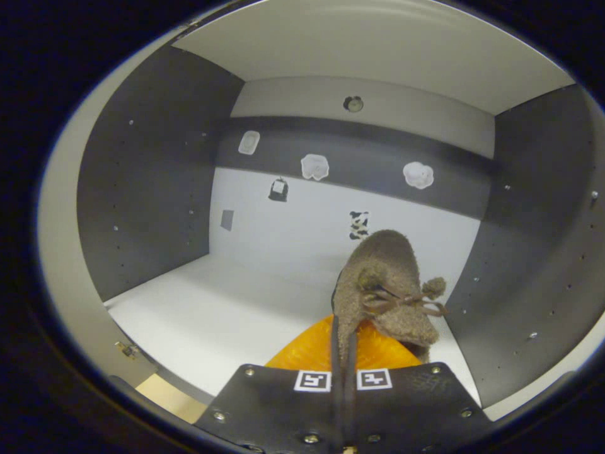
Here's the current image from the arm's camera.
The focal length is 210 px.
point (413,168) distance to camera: 10.1 in
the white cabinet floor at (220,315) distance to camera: 9.3 in
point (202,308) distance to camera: 9.4 in
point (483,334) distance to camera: 5.5 in
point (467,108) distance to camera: 7.8 in
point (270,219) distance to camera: 13.4 in
